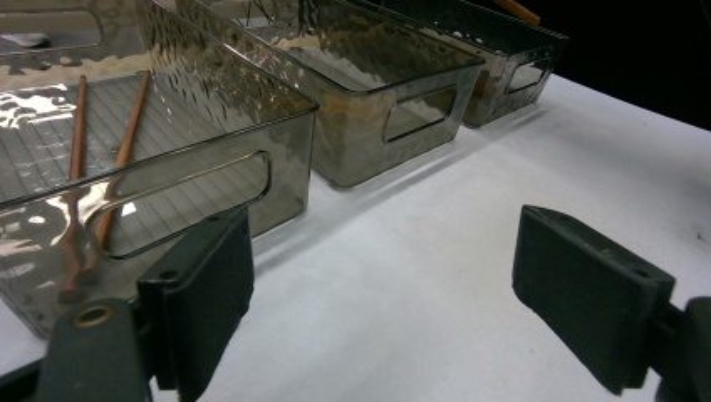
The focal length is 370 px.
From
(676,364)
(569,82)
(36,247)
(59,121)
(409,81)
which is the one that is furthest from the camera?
(569,82)

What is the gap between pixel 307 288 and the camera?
198mm

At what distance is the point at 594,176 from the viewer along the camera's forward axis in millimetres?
333

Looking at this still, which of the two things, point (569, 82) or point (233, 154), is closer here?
point (233, 154)

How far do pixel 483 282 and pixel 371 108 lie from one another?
127mm

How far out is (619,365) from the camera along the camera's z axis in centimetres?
7.1

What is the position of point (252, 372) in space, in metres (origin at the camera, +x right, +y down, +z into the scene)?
(-0.046, 0.076, 0.160)

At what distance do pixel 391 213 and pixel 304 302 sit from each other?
9.4 centimetres

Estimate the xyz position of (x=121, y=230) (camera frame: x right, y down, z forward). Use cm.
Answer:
(-13.3, 1.6, 20.6)

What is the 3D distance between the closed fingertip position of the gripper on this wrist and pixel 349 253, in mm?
112

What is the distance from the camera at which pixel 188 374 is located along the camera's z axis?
0.217 ft

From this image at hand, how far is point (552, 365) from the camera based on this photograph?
0.598 feet

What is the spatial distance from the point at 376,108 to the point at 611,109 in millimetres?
397

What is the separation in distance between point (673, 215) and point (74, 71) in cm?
53.6

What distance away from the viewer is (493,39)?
1.535 feet

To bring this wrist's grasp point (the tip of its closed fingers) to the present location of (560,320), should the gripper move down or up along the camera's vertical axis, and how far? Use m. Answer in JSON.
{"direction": "down", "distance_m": 0.021}

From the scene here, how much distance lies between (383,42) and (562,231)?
338 mm

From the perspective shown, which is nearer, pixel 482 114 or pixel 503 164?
pixel 503 164

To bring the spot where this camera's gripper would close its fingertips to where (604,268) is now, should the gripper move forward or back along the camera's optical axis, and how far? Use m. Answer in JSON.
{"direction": "back", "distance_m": 0.041}

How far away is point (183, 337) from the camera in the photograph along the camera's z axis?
6.4cm

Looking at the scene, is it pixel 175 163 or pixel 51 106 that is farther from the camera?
pixel 51 106

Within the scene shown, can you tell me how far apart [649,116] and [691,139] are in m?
0.057

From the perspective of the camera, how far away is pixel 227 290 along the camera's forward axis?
0.082m

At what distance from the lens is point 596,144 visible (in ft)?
1.254

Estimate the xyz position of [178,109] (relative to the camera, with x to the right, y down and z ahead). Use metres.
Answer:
(-0.155, -0.080, 0.317)

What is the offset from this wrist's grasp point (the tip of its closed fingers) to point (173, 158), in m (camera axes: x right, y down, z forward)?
(-0.084, -0.025, 0.034)

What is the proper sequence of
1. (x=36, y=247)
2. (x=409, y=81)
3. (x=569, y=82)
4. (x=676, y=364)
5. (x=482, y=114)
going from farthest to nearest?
(x=569, y=82)
(x=482, y=114)
(x=409, y=81)
(x=36, y=247)
(x=676, y=364)
